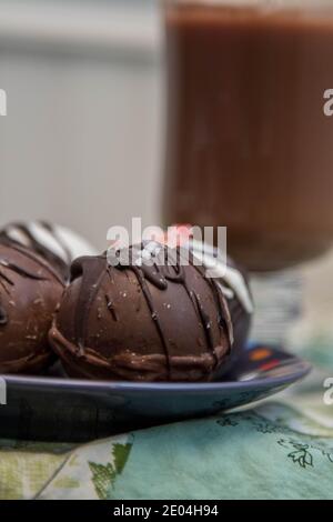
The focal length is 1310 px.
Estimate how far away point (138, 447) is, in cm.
40.4
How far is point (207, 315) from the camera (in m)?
0.437
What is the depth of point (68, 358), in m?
0.432
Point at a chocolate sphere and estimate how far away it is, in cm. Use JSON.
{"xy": [142, 319], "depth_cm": 42.5}
